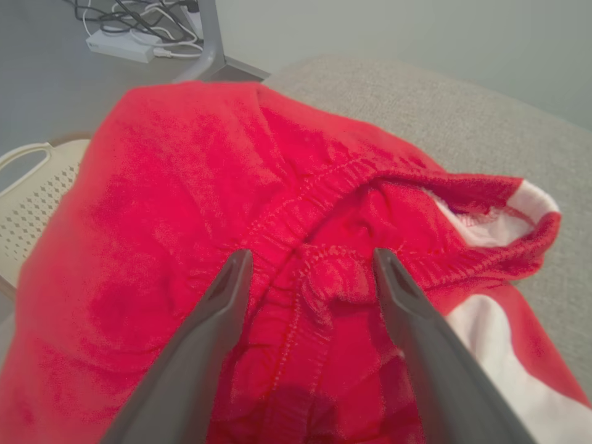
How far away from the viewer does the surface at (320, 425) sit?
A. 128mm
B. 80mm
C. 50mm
B.
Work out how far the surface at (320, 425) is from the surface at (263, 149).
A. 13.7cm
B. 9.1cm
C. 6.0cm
B.
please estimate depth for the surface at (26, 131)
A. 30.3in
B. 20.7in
A.
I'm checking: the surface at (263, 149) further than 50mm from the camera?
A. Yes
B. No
A.
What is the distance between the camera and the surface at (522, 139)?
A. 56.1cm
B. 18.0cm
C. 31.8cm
B.
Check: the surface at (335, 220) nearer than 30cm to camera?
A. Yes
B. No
A.
